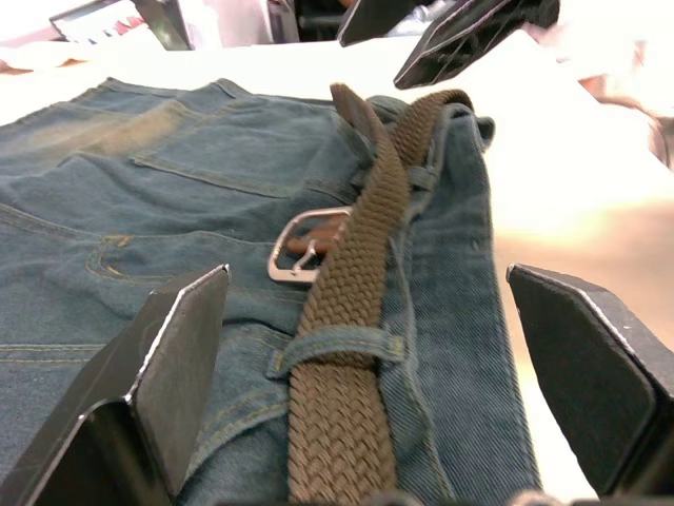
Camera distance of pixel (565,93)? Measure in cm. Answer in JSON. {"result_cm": 37.7}
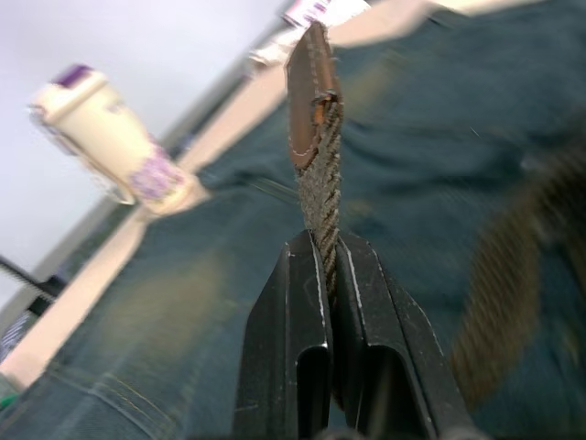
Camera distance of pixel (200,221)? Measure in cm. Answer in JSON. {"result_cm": 34.0}
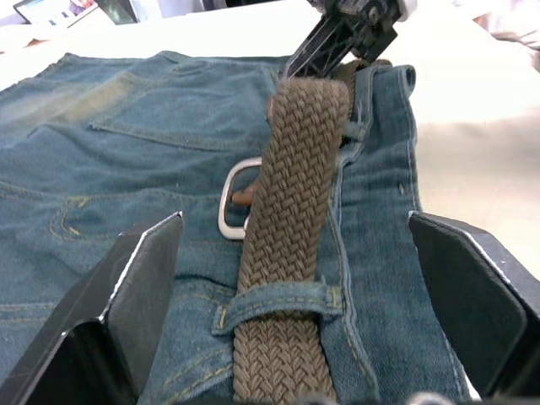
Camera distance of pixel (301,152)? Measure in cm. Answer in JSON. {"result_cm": 14.9}
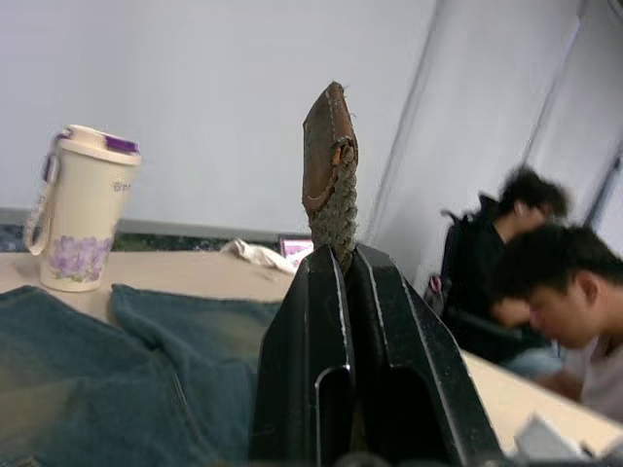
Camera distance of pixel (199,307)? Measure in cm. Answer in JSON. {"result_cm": 46.0}
